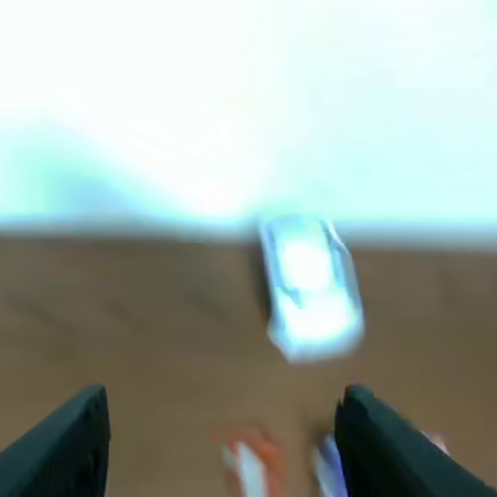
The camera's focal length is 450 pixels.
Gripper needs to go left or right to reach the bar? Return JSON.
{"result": "right"}
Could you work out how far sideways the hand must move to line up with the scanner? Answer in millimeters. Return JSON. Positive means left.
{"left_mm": -94}
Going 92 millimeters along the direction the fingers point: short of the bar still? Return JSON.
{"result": true}
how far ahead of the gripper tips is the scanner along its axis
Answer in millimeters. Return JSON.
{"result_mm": 350}
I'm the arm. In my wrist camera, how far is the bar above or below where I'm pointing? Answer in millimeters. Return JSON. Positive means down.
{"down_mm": 306}
